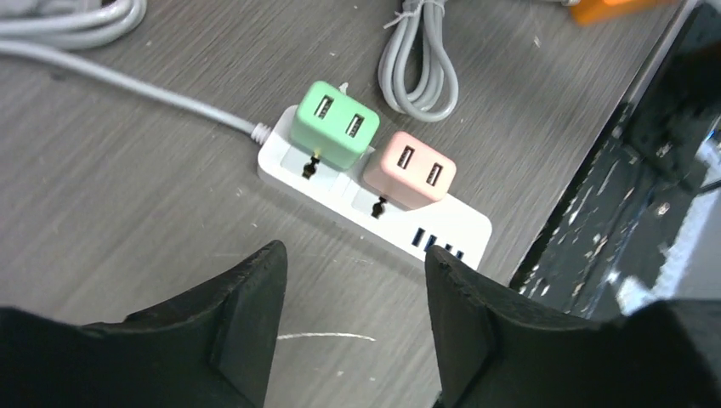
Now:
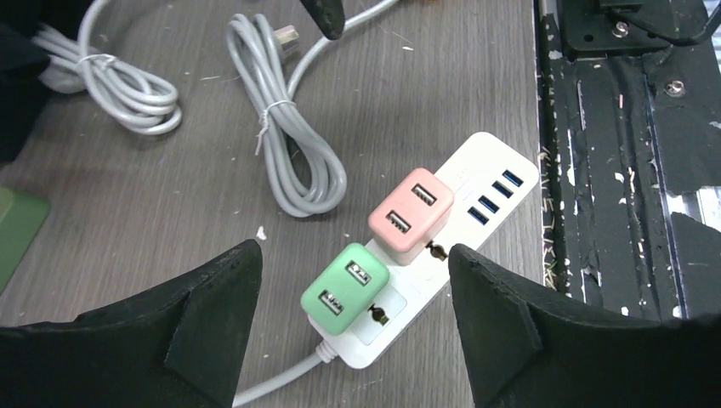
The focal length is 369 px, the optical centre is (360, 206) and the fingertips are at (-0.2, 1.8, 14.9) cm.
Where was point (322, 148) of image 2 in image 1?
[450, 68]
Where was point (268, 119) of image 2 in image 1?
[419, 9]
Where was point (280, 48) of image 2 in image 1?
out of view
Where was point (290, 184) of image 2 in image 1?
[402, 76]
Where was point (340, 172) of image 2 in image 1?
[454, 100]
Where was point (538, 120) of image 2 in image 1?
[579, 166]
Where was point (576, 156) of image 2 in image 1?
[583, 207]
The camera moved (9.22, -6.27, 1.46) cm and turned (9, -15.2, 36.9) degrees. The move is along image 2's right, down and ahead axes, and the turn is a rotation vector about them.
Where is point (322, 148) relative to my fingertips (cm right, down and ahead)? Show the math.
Match in image 1: (450, 68)
Lens distortion: small
Corrected for the turn = (450, 68) rotated by (-9, 15.2, -36.9) degrees = (459, 64)
Disparity in x = 459 - 322 = 137 px
Pixels from centre = 459 - 360 = 99 px
Depth = (focal length * move right - pixels from centre * move ahead) / disparity = (369 * 9.22 - 99 * 1.46) / 137 = (3402.18 - 144.54) / 137 = 3257.64 / 137 = 23.8 cm
Right of the camera = (x - centre x) * depth / focal length = (322 - 360) * 23.8 / 369 = -2.5 cm
Down from the camera = (y - centre y) * depth / focal length = (148 - 206) * 23.8 / 369 = -3.7 cm
From the fingertips = (right, down, depth) - fingertips = (-2.5, -3.7, 23.8) - (-0.2, 1.8, 14.9) = (-2.3, -5.5, 8.9) cm
Would the fingertips close on that exact spot? no
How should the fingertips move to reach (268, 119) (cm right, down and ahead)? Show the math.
Match in image 1: (419, 9)
Lens distortion: small
Corrected for the turn = (419, 9) rotated by (-9, 15.2, -36.9) degrees = (399, 44)
Disparity in x = 399 - 268 = 131 px
Pixels from centre = 399 - 360 = 39 px
Depth = (focal length * move right - pixels from centre * move ahead) / disparity = (369 * 9.22 - 39 * 1.46) / 131 = (3402.18 - 56.94) / 131 = 3345.24 / 131 = 25.5 cm
Right of the camera = (x - centre x) * depth / focal length = (268 - 360) * 25.5 / 369 = -6.4 cm
Down from the camera = (y - centre y) * depth / focal length = (119 - 206) * 25.5 / 369 = -6.0 cm
From the fingertips = (right, down, depth) - fingertips = (-6.4, -6.0, 25.5) - (-0.2, 1.8, 14.9) = (-6.2, -7.8, 10.6) cm
Would the fingertips close on that exact spot? no
